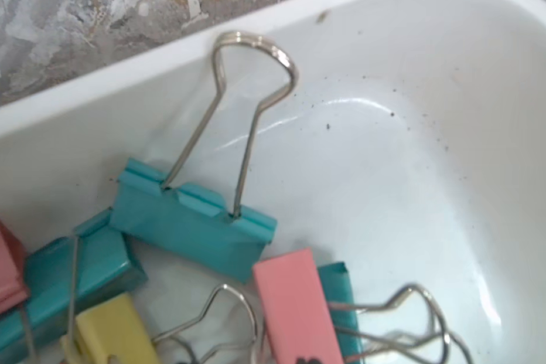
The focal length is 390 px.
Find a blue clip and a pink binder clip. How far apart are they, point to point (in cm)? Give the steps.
Blue clip: pixel (110, 273), depth ≈ 12.4 cm
Pink binder clip: pixel (297, 315), depth ≈ 12.0 cm
Difference across the image ≈ 5.9 cm
Depth difference = 12.4 - 12.0 = 0.4 cm
Straight-line distance = √(difference across the image² + depth difference²) = √(5.9² + 0.4²) = 5.9 cm
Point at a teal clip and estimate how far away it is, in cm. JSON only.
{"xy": [180, 220], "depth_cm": 12.2}
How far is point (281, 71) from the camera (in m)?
0.116
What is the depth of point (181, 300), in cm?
14.3
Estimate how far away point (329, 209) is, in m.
0.152
